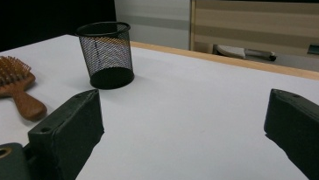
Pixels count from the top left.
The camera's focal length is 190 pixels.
Of the cup at 106,55 and point 135,20, the shallower in depth is the cup at 106,55.
Of point 261,93 and point 220,54, the shallower in depth is point 261,93.
Of the hairbrush at 7,80 and point 41,57, the shallower in depth is the hairbrush at 7,80.
Of point 160,73 and point 214,12, the shallower in depth is point 160,73.
The hairbrush at 7,80 and the cup at 106,55 are 7.2in apart.
Point 187,36 has a depth from the camera of 60.0in.
